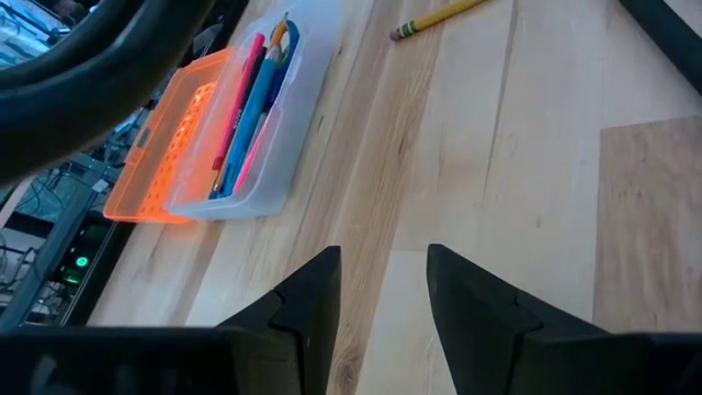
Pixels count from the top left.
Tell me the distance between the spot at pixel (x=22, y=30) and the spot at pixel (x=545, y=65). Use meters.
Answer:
4.283 m
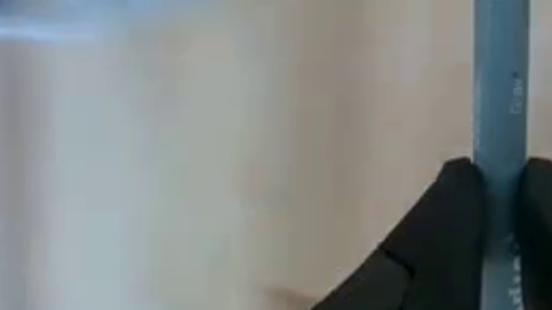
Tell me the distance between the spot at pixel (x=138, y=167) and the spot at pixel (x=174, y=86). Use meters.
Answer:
0.031 m
